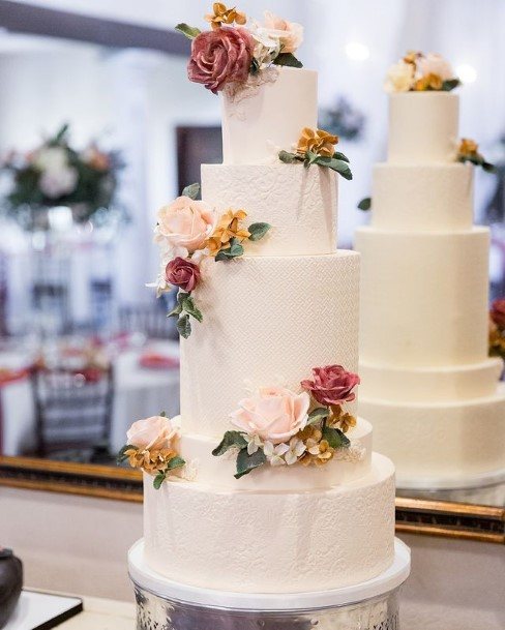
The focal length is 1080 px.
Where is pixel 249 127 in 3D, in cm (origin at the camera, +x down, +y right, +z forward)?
(-33, 0, 192)

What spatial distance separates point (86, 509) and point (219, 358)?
1.15m

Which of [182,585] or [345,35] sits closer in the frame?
[182,585]

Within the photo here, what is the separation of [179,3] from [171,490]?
6.20ft

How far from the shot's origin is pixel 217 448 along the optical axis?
6.06ft

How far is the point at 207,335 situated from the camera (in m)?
1.91

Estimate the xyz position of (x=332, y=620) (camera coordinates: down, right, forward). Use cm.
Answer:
(52, 14, 183)

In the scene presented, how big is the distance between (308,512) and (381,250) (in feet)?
2.94

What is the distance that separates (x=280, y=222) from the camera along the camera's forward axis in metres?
1.89

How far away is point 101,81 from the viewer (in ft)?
24.7

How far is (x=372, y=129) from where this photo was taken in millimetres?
3352

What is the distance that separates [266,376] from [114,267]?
17.0 ft

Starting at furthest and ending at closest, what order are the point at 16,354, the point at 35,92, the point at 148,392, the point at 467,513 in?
1. the point at 35,92
2. the point at 16,354
3. the point at 148,392
4. the point at 467,513

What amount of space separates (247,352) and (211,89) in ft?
1.51

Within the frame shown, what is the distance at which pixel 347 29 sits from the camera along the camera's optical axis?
331 cm

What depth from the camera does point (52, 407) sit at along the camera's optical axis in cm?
369

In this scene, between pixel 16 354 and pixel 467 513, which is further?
pixel 16 354

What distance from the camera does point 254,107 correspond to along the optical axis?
191cm

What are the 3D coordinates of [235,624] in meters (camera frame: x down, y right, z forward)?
(0.52, -0.03, 1.81)

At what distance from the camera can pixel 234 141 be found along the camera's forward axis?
1.95m

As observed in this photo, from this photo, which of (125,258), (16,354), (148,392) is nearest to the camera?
(148,392)

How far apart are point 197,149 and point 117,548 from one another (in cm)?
357
